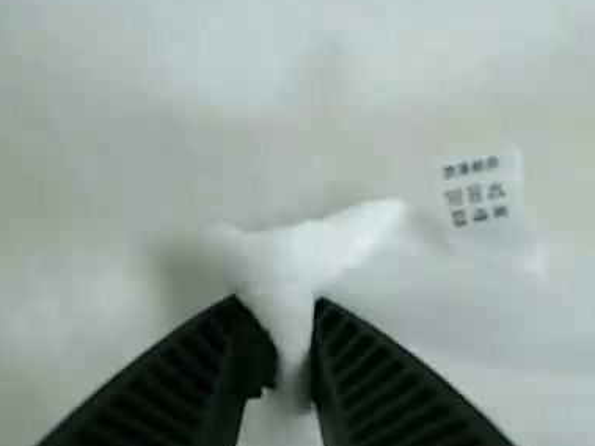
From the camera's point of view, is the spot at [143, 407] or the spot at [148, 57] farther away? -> The spot at [148, 57].
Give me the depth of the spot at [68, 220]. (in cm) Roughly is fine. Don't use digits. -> Fifteen centimetres.
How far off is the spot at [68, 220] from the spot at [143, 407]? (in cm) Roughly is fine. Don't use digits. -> Seven centimetres.
